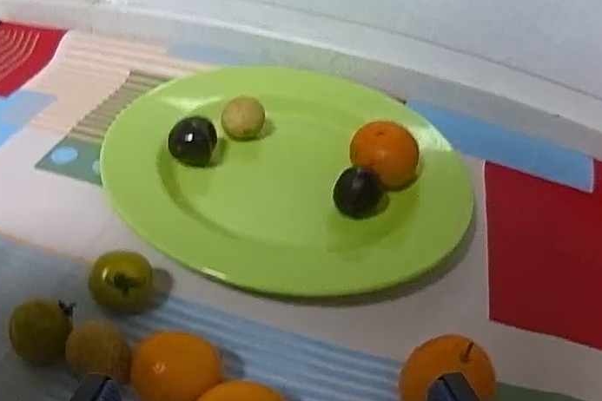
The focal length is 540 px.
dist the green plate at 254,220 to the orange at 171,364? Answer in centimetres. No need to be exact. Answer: about 11 cm
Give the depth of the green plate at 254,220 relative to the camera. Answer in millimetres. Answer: about 285 mm
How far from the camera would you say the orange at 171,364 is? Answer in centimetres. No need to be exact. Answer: about 19 cm
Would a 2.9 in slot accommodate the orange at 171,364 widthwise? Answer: yes
